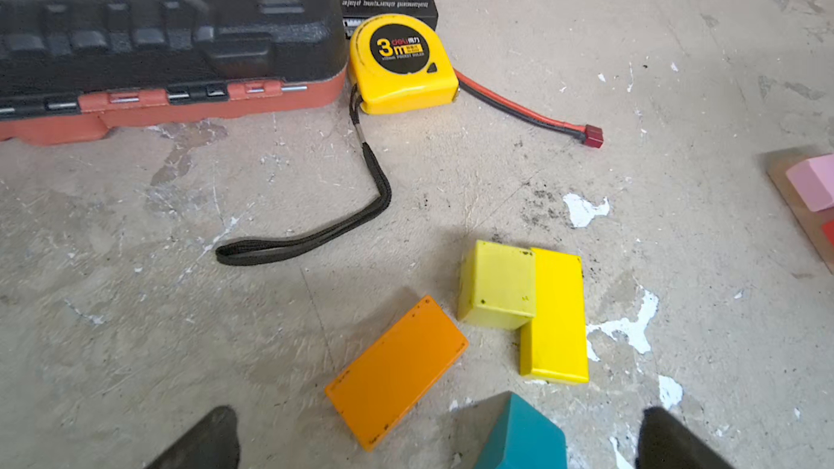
If a waterline drawn on the image rose steadily from its bottom edge, which of the yellow tape measure at column 398, row 59 or the yellow cube at column 498, row 270 would it reach first?
The yellow cube
A scanner reads this picture one horizontal line at a time, beginning with the top line. Which of the yellow tape measure at column 398, row 59 or the yellow cube at column 498, row 270 does it reach first?
The yellow tape measure
